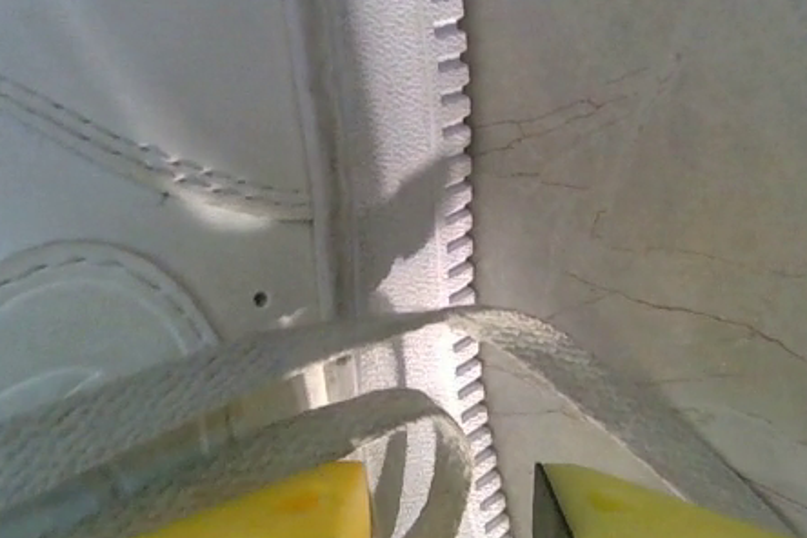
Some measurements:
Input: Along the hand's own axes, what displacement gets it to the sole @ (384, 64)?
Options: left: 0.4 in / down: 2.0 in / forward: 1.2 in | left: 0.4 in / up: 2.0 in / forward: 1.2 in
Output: left: 0.4 in / up: 2.0 in / forward: 1.2 in
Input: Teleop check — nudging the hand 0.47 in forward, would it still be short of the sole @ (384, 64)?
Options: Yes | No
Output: Yes
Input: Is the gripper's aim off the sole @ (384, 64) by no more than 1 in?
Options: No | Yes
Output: No
